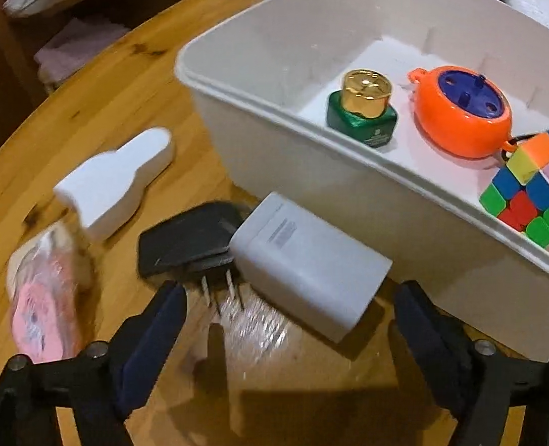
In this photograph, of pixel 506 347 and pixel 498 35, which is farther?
pixel 498 35

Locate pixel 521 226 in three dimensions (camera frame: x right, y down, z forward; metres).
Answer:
(0.144, 0.005, 0.139)

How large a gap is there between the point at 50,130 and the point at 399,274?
1.052 feet

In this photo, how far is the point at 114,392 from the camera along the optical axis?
6.0 centimetres

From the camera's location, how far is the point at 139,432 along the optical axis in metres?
0.123

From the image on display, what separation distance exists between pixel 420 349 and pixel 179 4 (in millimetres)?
484

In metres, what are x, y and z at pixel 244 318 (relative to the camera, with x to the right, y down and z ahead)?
(-0.015, 0.048, 0.151)

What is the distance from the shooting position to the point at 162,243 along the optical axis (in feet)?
0.488

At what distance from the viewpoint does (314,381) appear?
0.134 metres

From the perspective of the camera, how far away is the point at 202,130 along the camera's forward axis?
0.216 meters

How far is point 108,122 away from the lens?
0.764 ft

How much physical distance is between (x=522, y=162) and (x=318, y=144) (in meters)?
0.121

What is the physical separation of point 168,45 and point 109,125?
0.128 m

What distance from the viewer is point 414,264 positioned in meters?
0.118

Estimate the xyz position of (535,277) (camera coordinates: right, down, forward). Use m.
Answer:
(0.081, 0.019, 0.071)

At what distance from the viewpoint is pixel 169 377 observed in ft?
0.451

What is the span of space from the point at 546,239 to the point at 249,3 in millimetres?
407

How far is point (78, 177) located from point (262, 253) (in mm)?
146

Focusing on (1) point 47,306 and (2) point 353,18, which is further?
(2) point 353,18

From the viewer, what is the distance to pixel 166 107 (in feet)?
0.766

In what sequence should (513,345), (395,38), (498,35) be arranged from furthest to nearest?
(395,38) > (498,35) > (513,345)

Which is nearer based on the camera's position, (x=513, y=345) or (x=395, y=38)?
(x=513, y=345)

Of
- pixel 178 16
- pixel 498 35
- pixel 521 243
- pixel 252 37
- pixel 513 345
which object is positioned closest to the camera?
pixel 521 243
